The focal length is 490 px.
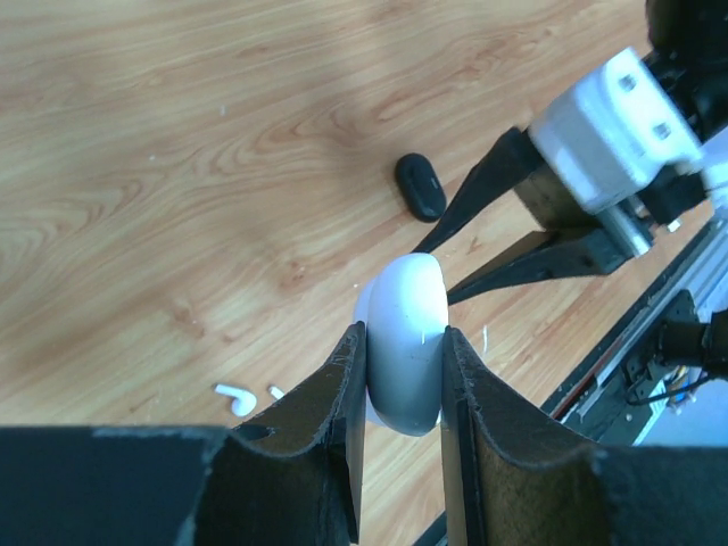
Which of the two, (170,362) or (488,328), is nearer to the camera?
(170,362)

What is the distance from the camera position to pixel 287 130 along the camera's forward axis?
0.411 m

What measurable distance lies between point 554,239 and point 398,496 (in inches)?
12.12

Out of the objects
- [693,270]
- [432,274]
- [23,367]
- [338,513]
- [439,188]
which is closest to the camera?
[338,513]

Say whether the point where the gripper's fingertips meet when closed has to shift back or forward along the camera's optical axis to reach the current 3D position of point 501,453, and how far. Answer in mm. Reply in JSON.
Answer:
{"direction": "back", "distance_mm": 89}

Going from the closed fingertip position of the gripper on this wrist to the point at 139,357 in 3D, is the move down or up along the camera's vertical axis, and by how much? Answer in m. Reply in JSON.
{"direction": "down", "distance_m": 0.040}

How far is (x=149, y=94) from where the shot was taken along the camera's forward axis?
0.363 m

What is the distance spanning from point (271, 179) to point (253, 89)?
0.236 feet

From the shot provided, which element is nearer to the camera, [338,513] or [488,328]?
[338,513]

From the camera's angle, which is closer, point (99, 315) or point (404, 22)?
point (99, 315)

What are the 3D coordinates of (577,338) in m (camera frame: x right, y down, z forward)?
(0.262, 0.080, 0.579)

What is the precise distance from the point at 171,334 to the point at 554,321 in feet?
1.349

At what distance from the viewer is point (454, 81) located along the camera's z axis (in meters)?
0.502

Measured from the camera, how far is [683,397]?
2.232 ft

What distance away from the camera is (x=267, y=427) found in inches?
3.08

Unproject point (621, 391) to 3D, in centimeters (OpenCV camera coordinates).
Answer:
(33.8, 15.6, 61.3)

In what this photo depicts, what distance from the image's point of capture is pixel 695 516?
2.9cm

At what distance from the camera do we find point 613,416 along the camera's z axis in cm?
60.4

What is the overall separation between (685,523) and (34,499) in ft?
0.134

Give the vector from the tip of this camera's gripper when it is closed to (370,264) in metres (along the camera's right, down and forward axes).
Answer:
(-0.007, -0.026, 0.295)

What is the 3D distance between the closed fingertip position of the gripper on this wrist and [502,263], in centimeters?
14.4

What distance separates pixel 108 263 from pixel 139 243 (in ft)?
0.075

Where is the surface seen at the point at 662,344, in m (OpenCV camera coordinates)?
(0.417, 0.099, 0.647)

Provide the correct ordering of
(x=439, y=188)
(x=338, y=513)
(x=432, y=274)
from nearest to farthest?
(x=338, y=513) → (x=432, y=274) → (x=439, y=188)

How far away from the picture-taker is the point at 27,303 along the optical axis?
324 millimetres

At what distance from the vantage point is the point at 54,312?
1.084ft

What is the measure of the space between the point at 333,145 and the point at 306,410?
0.371m
